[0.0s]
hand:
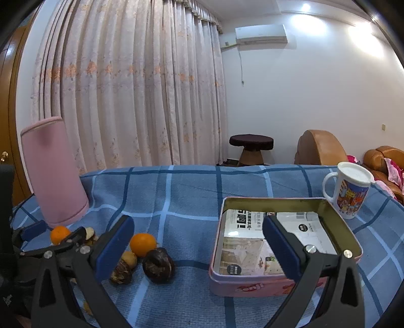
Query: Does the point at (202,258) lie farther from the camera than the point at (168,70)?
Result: No
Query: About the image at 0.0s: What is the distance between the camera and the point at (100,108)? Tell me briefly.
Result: Estimated at 88 cm.
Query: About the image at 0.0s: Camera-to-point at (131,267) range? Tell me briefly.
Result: About 16 cm.
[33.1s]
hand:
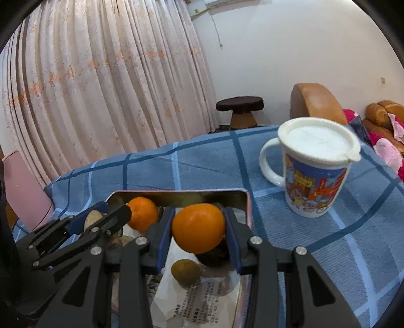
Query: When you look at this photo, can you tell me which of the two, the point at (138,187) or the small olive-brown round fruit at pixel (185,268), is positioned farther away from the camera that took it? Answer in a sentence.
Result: The point at (138,187) is more distant.
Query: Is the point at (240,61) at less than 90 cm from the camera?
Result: No
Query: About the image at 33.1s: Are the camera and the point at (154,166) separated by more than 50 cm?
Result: No
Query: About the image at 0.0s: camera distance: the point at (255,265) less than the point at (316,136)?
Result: Yes
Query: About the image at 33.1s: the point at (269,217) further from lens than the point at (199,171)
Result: No
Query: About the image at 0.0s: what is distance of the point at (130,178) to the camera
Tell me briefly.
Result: About 34 cm from the camera.
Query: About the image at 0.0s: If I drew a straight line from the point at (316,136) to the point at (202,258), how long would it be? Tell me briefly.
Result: approx 137 cm
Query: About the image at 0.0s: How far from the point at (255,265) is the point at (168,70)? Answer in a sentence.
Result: That's roughly 159 cm.
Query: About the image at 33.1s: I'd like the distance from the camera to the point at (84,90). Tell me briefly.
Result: 84 cm.
